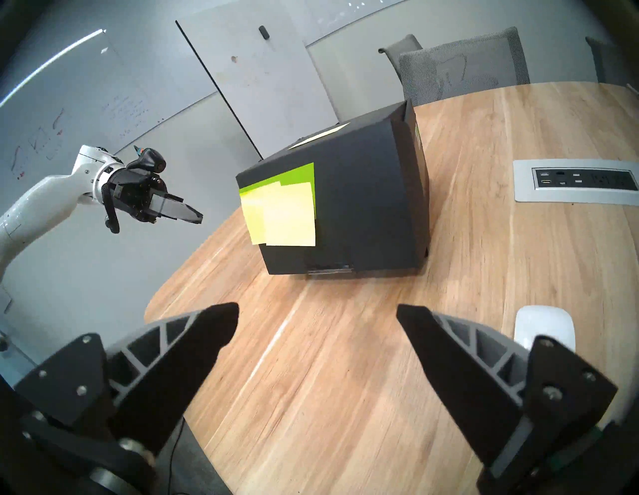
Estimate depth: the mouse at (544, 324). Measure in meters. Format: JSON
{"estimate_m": 0.186}
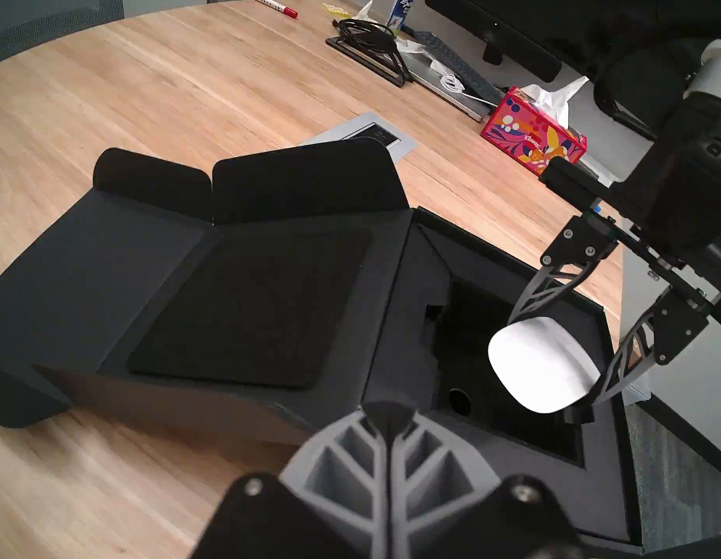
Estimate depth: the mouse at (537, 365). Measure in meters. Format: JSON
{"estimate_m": 0.204}
